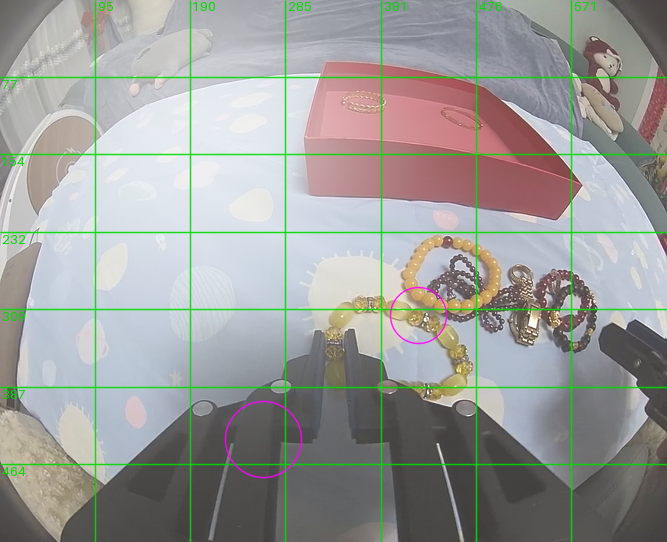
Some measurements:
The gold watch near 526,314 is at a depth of twelve centimetres.
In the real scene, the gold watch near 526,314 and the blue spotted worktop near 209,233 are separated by twenty-one centimetres, point to point.
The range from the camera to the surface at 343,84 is twenty-nine centimetres.
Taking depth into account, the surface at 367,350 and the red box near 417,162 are twelve centimetres apart.
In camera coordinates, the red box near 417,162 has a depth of fifteen centimetres.
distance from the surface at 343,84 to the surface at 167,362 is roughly thirty-seven centimetres
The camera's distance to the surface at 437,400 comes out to eleven centimetres.
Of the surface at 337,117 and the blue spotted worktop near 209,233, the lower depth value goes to the blue spotted worktop near 209,233.
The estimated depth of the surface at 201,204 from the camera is eighteen centimetres.
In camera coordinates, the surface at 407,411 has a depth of six centimetres.
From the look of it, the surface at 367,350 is twelve centimetres from the camera.
